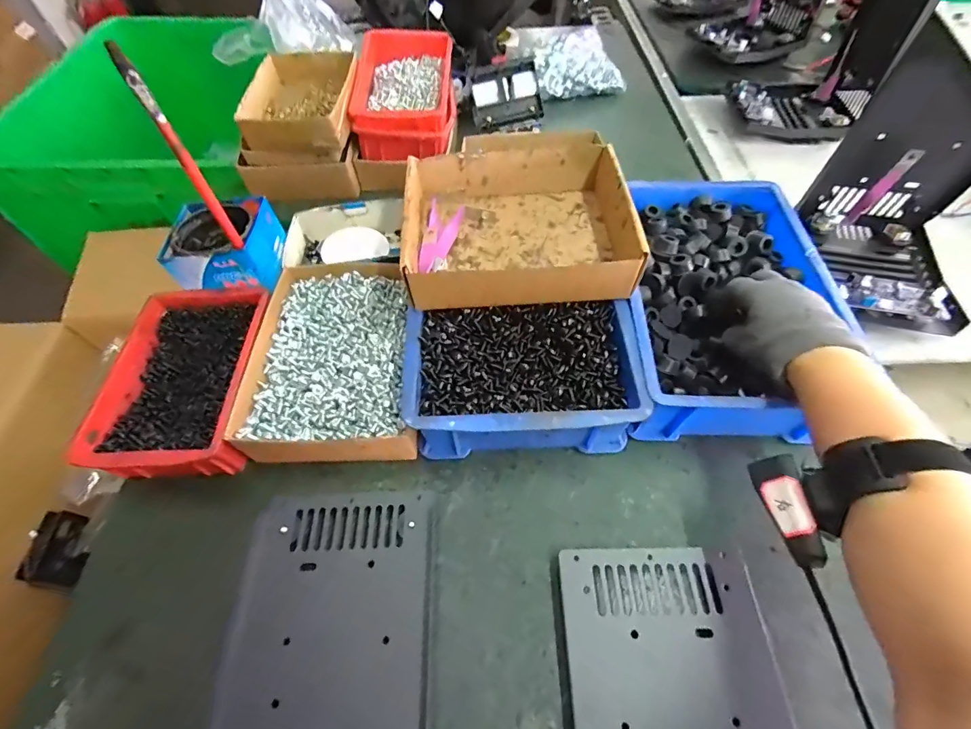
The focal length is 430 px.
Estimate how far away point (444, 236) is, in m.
0.445
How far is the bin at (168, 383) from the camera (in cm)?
42.7
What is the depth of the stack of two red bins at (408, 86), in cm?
63.5
